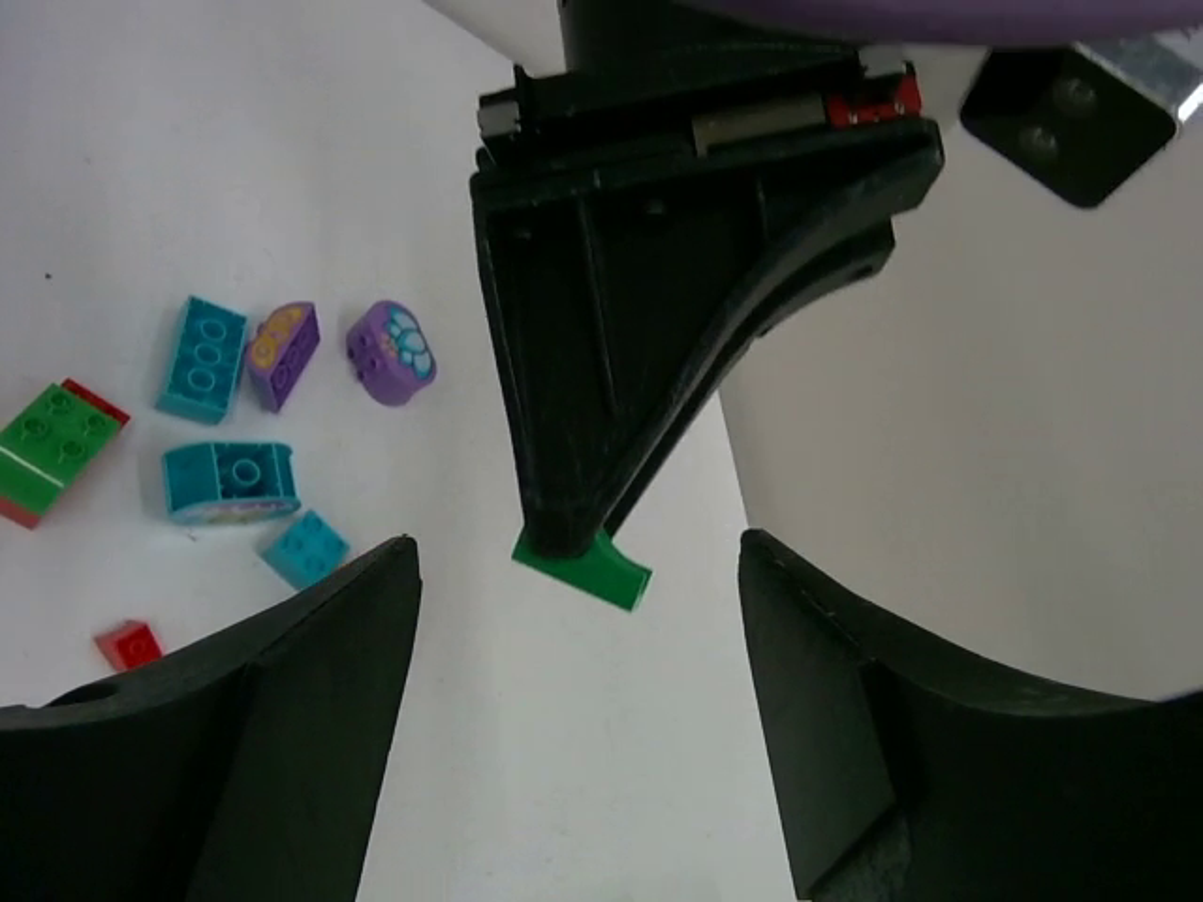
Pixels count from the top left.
- If we want the green lego at (57,436) and the purple brick at (282,348) less likely to touch, which way should the green lego at (57,436) be nudged sideways in the picture, left or right?
(a) right (b) left
- (b)
- Would moving the purple brick at (282,348) rightward in the camera view bring it horizontally closer to the green lego at (57,436)?
(a) yes (b) no
- (b)
